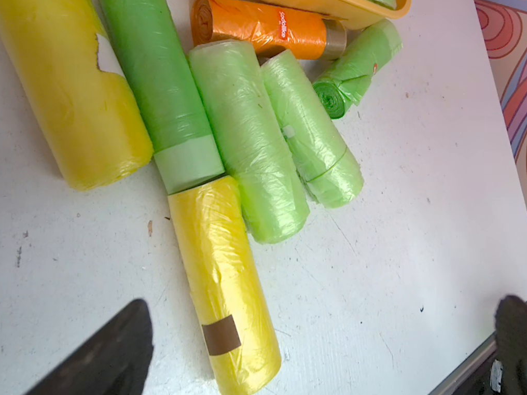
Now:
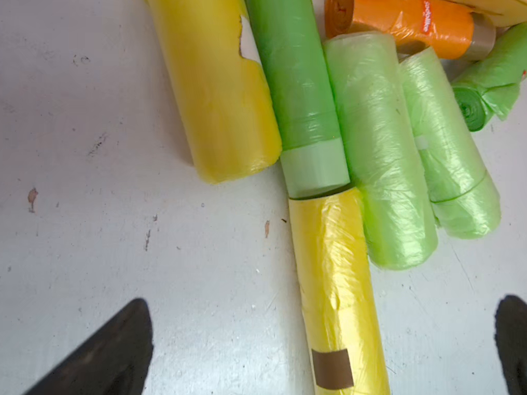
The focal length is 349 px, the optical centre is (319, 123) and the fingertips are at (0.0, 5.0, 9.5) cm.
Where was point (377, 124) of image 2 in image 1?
[242, 118]
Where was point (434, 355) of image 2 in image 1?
[325, 313]
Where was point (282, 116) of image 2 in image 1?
[151, 121]
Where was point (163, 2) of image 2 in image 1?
[11, 26]
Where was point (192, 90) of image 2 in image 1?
[51, 105]
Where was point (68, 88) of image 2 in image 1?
out of view
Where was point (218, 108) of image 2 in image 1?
[80, 120]
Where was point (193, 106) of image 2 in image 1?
[53, 120]
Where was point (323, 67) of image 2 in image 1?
[188, 74]
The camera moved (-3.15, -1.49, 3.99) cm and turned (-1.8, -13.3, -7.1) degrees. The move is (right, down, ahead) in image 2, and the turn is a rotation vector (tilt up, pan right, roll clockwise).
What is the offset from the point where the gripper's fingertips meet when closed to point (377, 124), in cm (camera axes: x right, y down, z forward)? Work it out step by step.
In image 1: (242, 118)
Lens distortion: small
Without the rotation = (242, 118) rotated by (1.8, 13.3, 7.1) degrees = (326, 103)
Shift in x = 326 - 377 = -51 px
Pixels from centre = 326 - 319 = 7 px
Depth = (focal length * move right - pixels from centre * move ahead) / shift = (349 * (-3.15) - 7 * 3.99) / (-51) = (-1099.35 - 27.93) / (-51) = -1127.28 / (-51) = 22.1 cm
Right of the camera = (x - centre x) * depth / focal length = (377 - 319) * 22.1 / 349 = 3.7 cm
Down from the camera = (y - centre y) * depth / focal length = (124 - 123) * 22.1 / 349 = 0.1 cm
From the fingertips = (right, down, depth) - fingertips = (3.7, 0.1, 22.1) - (0.0, 5.0, 9.5) = (3.7, -4.9, 12.6) cm
If I closed now, would that point be between the fingertips? no
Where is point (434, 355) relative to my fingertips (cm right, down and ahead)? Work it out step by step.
In image 1: (325, 313)
Lens distortion: small
Without the rotation = (325, 313) rotated by (1.8, 13.3, 7.1) degrees = (383, 308)
Shift in x = 383 - 434 = -51 px
Pixels from centre = 383 - 319 = 64 px
Depth = (focal length * move right - pixels from centre * move ahead) / shift = (349 * (-3.15) - 64 * 3.99) / (-51) = (-1099.35 - 255.36) / (-51) = -1354.71 / (-51) = 26.6 cm
Right of the camera ≈ 8.9 cm
Down from the camera ≈ 16.6 cm
From the fingertips = (right, down, depth) - fingertips = (8.9, 16.6, 26.6) - (0.0, 5.0, 9.5) = (8.9, 11.6, 17.1) cm
If I closed now, would that point be between the fingertips? no
